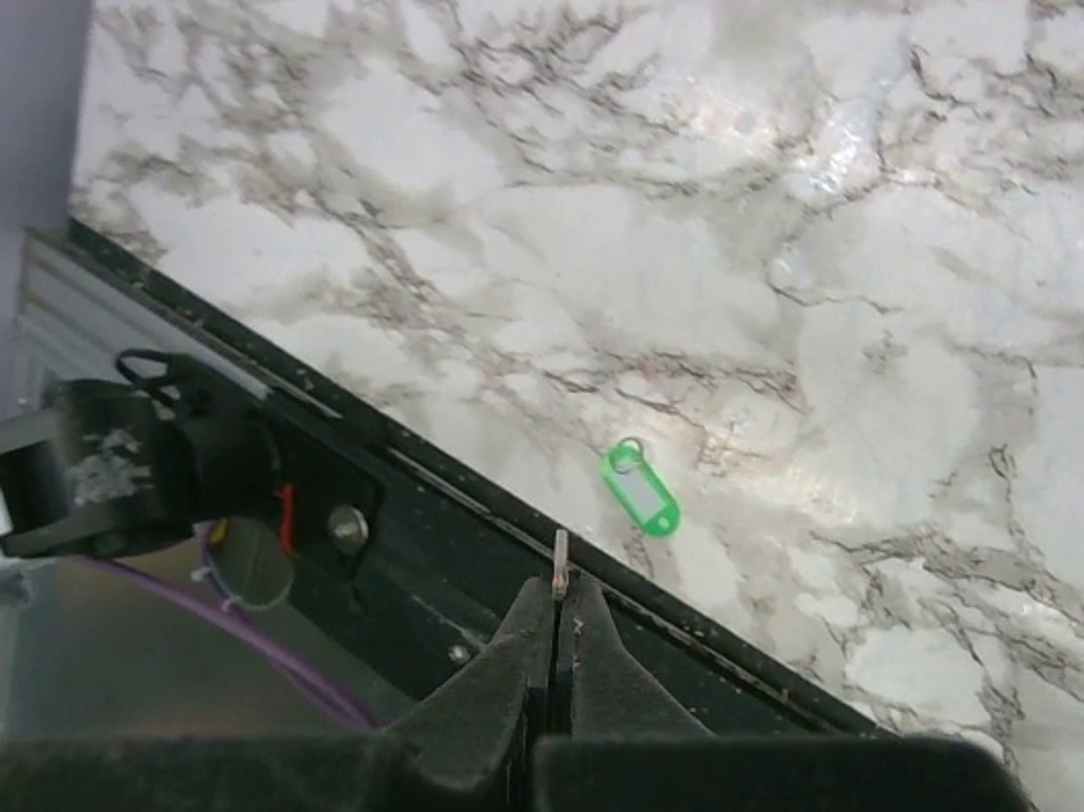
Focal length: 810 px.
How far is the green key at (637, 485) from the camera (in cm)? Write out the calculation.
True size ≈ 4.9 cm
Edge pixels: (614, 447), (667, 534)
Apparent size = √((667 - 614)² + (534 - 447)²) = 102 px
Depth = focal length · true size / apparent size = 810 · 4.9 / 102 = 38.9 cm
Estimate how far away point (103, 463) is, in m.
0.387
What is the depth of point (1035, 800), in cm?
32.2
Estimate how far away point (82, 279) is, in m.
0.583
